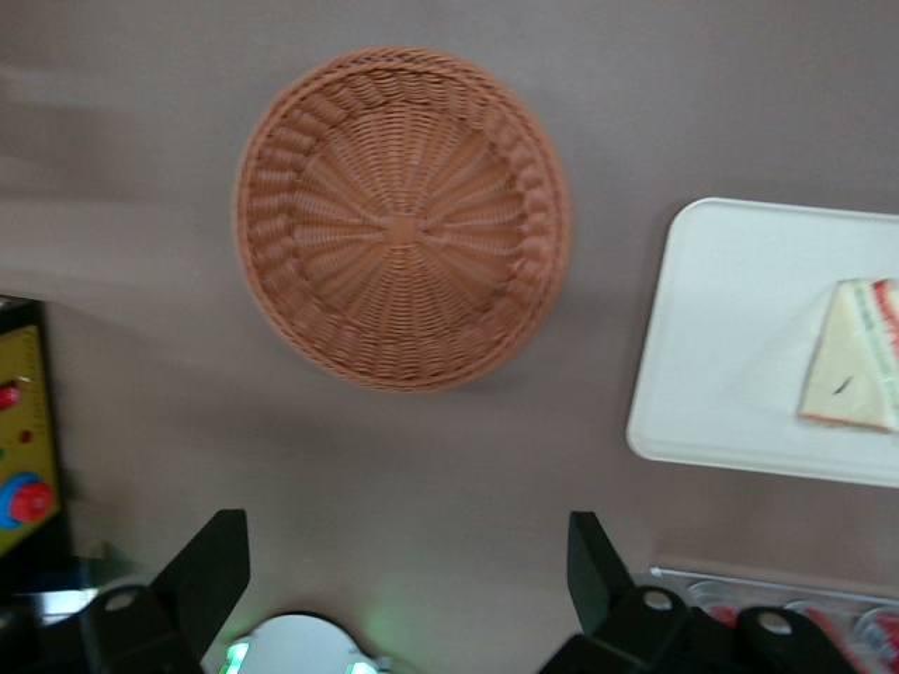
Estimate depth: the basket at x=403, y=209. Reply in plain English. The depth is 19.9 inches.
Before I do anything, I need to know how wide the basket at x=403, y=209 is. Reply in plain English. Roughly 11.4 inches.
